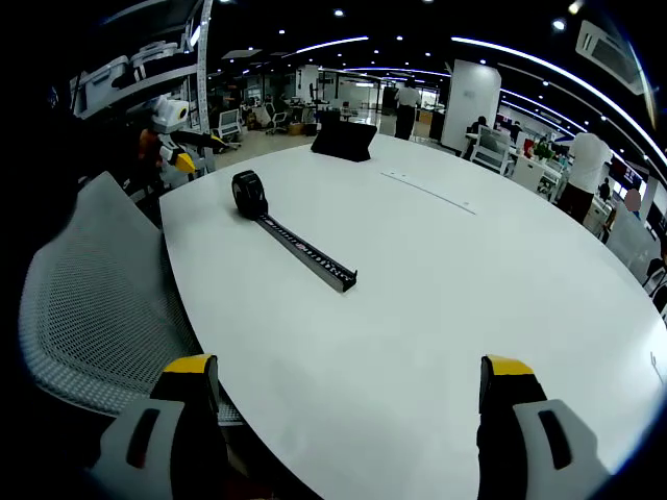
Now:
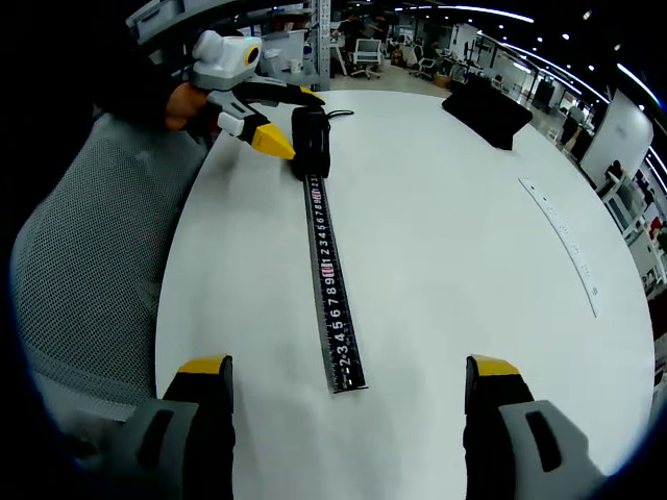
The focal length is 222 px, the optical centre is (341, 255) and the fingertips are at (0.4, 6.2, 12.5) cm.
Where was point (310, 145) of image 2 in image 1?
[249, 196]
